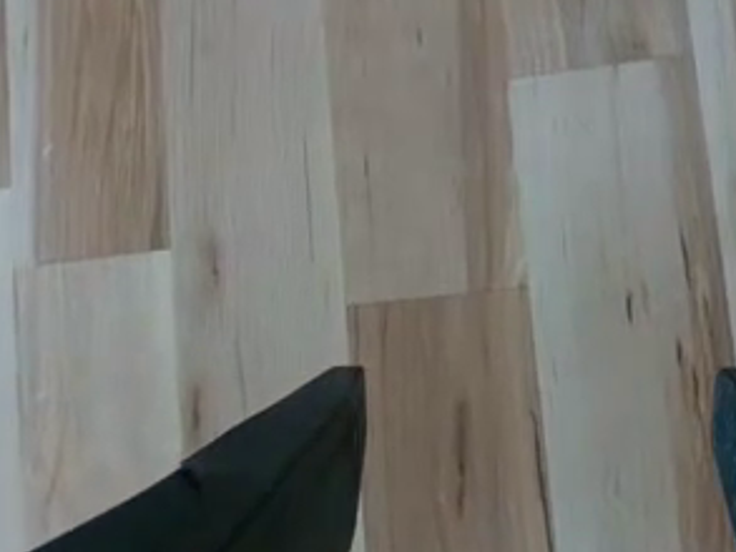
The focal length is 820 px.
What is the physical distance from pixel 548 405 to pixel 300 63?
0.10m

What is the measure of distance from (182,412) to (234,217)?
48 mm

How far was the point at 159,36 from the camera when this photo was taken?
21.1 centimetres

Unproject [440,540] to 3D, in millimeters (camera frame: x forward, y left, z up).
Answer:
(179, -17, -58)

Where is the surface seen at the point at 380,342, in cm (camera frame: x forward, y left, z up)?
(18.8, -0.4, -1.5)

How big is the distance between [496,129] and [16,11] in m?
0.13

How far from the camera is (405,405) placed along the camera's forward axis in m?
0.18

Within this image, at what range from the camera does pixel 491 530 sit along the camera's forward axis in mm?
177

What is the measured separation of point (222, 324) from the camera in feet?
0.65

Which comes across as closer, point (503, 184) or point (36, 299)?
point (503, 184)

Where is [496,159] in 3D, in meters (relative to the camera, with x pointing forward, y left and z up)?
(0.184, -0.030, 0.027)

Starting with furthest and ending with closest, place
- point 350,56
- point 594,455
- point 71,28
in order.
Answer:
1. point 71,28
2. point 350,56
3. point 594,455

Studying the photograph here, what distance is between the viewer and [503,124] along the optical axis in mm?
185

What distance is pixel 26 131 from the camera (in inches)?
8.63

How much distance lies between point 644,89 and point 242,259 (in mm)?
102

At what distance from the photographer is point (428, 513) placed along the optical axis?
18.1 cm

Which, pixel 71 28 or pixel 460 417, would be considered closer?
pixel 460 417

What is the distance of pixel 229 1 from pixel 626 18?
97 millimetres

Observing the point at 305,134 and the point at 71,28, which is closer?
the point at 305,134

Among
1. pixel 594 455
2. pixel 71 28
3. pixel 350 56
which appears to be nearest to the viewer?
pixel 594 455

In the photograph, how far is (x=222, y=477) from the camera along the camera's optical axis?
7.4 centimetres

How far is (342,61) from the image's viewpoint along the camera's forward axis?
0.647 ft

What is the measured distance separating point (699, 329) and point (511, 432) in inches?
1.84
